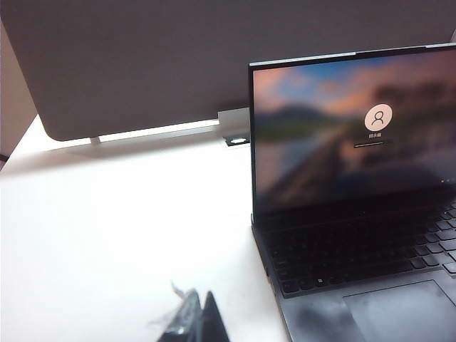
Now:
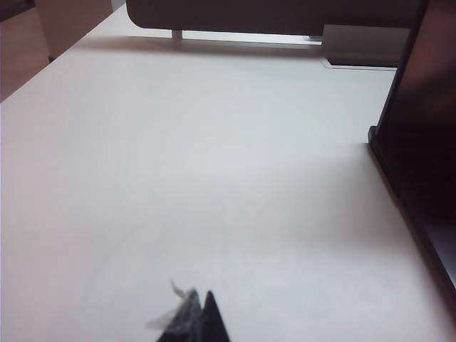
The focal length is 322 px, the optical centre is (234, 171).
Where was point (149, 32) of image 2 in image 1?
[69, 143]
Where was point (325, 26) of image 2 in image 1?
[219, 112]
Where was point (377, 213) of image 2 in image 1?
[255, 292]
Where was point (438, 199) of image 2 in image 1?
[291, 273]
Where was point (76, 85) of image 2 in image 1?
[8, 221]
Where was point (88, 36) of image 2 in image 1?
[11, 161]
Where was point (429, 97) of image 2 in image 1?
[278, 192]
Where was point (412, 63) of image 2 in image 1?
[258, 176]
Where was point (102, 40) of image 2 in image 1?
[25, 161]
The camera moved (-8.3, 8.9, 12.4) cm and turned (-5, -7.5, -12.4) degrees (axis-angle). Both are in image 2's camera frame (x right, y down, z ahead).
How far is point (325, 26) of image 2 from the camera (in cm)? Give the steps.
Match in image 1: (219, 112)
Lens distortion: small
Corrected for the turn = (219, 112) rotated by (5, 7.5, 12.4) degrees = (278, 85)
Disparity in y = 85 - 26 = 59 px
Pixels from centre = 85 - 171 = -86 px
Depth = (focal length · move down - pixels from centre · move ahead) / disparity = (322 · 8.9 - (-86) · 12.4) / 59 = (2865.8 - (-1066.4)) / 59 = 3932.2 / 59 = 66.6 cm
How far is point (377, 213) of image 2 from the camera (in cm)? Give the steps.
Match in image 1: (255, 292)
Lens distortion: small
Corrected for the turn = (255, 292) rotated by (5, 7.5, 12.4) degrees = (273, 268)
Disparity in x = 273 - 377 = -104 px
Pixels from centre = 273 - 234 = 39 px
Depth = (focal length · move right - pixels from centre · move ahead) / disparity = (322 · (-8.3) - 39 · 12.4) / (-104) = (-2672.6 - 483.6) / (-104) = -3156.2 / (-104) = 30.3 cm
